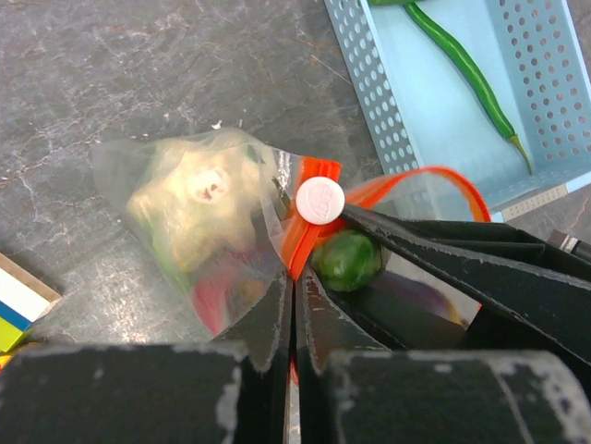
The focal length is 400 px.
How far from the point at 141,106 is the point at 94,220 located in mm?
110

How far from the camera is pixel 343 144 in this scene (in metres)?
0.409

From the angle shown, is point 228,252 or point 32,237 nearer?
point 228,252

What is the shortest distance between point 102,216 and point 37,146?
0.079m

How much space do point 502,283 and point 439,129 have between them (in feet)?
1.143

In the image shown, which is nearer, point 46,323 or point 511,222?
point 46,323

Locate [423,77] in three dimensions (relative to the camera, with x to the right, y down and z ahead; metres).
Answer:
(0.139, -0.157, 0.430)

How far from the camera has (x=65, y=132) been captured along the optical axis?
13.68 inches

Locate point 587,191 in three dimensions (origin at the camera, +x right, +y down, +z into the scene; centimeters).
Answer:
(36.3, -3.8, 48.6)

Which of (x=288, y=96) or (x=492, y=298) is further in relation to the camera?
(x=288, y=96)

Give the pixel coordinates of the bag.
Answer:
(180, 213)

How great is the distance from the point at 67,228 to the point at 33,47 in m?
0.157

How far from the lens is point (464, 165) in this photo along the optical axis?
44.0 centimetres

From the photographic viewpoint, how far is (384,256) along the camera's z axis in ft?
0.537

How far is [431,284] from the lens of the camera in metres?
0.165

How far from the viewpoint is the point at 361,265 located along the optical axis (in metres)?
0.150

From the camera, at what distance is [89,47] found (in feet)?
1.159

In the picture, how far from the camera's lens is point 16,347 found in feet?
1.072
